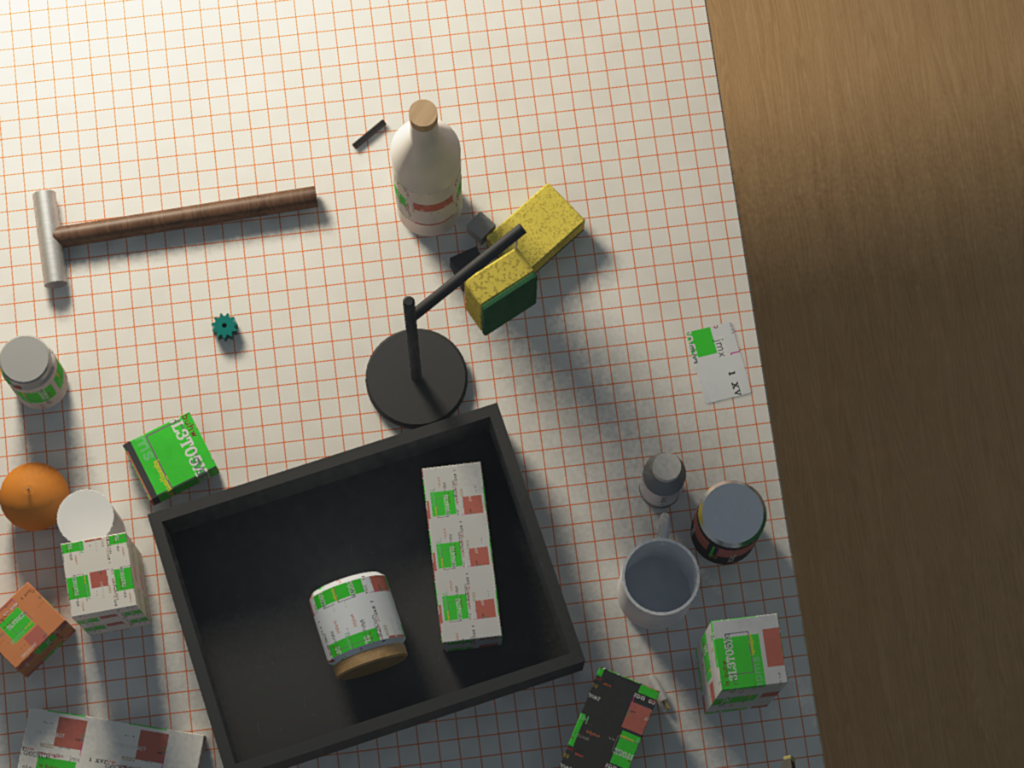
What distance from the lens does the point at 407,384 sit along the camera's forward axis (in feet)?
9.254

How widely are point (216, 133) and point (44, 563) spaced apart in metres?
0.535

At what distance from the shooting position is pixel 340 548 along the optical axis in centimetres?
278.5

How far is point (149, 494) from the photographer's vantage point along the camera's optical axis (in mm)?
2770

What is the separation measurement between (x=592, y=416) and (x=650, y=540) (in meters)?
0.199

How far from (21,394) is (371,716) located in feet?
1.713

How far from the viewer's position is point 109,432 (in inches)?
110.93

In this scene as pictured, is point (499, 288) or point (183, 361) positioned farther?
point (183, 361)

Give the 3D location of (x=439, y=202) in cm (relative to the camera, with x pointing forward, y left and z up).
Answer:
(276.8, 8.1, 20.0)

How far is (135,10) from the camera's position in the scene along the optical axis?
2944 millimetres

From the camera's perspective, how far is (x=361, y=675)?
8.965ft

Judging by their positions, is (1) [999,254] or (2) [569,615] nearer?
(2) [569,615]

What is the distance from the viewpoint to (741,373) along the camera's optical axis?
284.2 centimetres

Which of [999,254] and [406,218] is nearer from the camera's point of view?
[406,218]

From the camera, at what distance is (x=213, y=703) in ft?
8.754

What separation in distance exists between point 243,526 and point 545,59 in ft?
2.141

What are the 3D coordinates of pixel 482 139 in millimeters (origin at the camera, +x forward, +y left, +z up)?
(2909, 34, 284)
